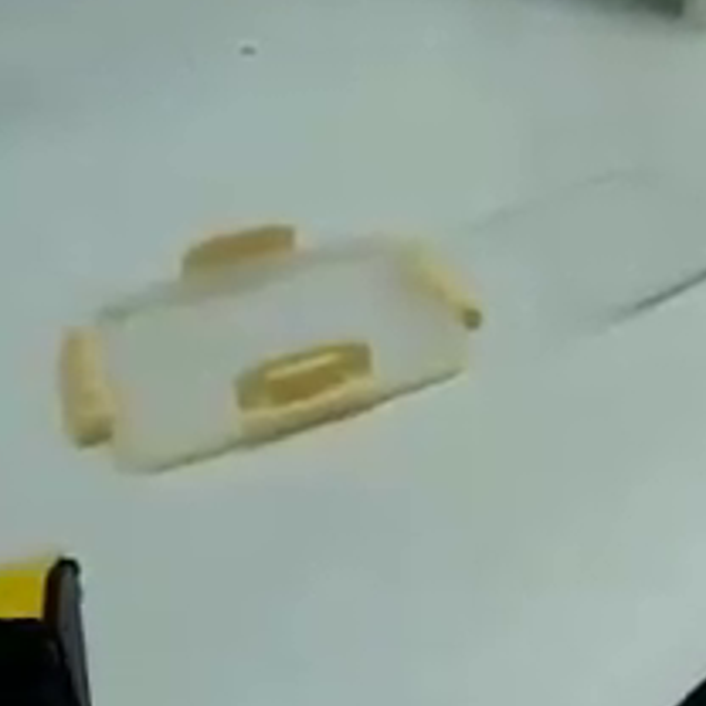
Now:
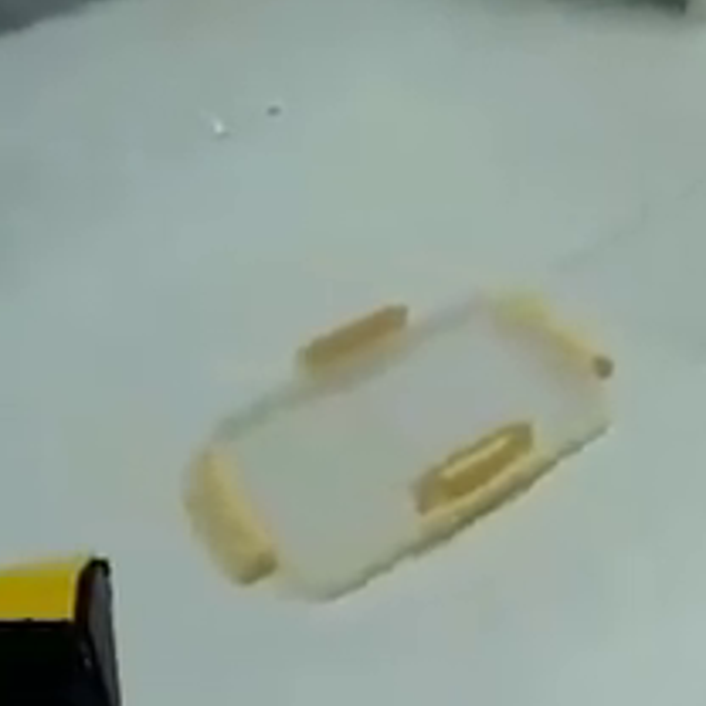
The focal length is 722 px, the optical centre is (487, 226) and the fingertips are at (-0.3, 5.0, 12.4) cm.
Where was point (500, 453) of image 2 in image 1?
[330, 368]
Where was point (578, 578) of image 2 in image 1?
[385, 502]
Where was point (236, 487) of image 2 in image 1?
[98, 363]
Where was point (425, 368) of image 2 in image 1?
[303, 289]
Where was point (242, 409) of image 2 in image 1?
[127, 298]
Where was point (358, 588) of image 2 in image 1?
[180, 468]
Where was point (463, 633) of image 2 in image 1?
[259, 527]
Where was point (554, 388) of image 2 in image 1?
[417, 328]
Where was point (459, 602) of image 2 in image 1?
[274, 500]
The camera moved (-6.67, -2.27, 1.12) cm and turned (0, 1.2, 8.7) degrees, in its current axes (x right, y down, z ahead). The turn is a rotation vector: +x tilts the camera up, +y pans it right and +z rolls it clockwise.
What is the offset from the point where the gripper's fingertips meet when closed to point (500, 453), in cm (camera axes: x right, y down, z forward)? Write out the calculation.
Match in image 1: (330, 368)
Lens distortion: small
Corrected for the turn = (330, 368) rotated by (0, -1.2, -8.7) degrees = (338, 392)
Shift in x = 338 - 500 = -162 px
Pixels from centre = 338 - 487 = -149 px
Depth = (focal length × move right - pixels from centre × move ahead) / shift = (722 × (-6.67) - (-149) × 1.12) / (-162) = (-4815.74 - (-166.88)) / (-162) = -4648.86 / (-162) = 28.7 cm
Right of the camera ≈ 0.6 cm
Down from the camera ≈ 9.3 cm
Offset = (right, down, depth) - fingertips = (0.6, 9.3, 28.7) - (-0.3, 5.0, 12.4) = (0.9, 4.3, 16.3) cm
Is that point where the fingertips would close? no
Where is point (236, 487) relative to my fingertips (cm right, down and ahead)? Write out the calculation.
Match in image 1: (98, 363)
Lens distortion: too large to triangulate
Depth by eye ≈ 29.4 cm
Right of the camera ≈ -11.2 cm
Down from the camera ≈ 11.7 cm
Offset = (right, down, depth) - fingertips = (-11.2, 11.7, 29.4) - (-0.3, 5.0, 12.4) = (-10.9, 6.7, 17.0) cm
Is that point where the fingertips would close? no
